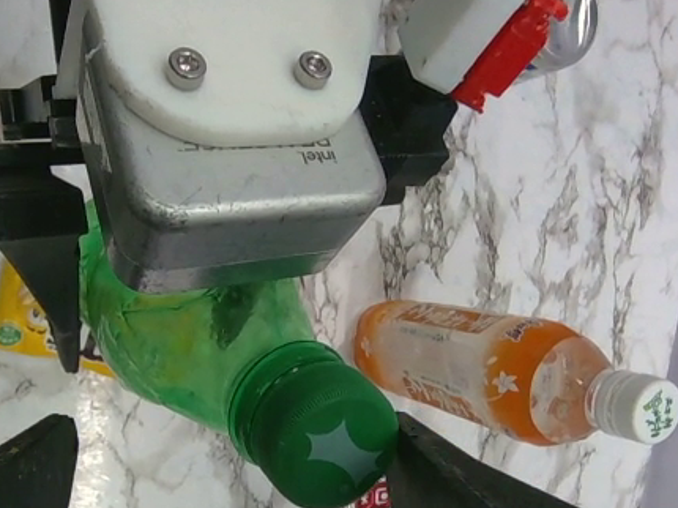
In the image, which direction should the orange bottle seen at 525,377 be nudged to increase its distance from the white cap seen at 634,406, right or left?
Left.
If every pixel's x is replaced by image width minus x, does the white cap seen at 634,406 then sit to the left or right of the orange bottle seen at 525,377?
Left.
If the green bottle seen at 227,357 were dragged vertically to the bottom of the photo, would the bottom-left quarter contain it?
Yes.
Would the claim that the orange bottle seen at 525,377 is larger than the dark green cap seen at 308,420 be incorrect for the real objects?
No.
Would the claim that the dark green cap seen at 308,420 is larger than the orange bottle seen at 525,377 be incorrect for the real objects?
Yes.
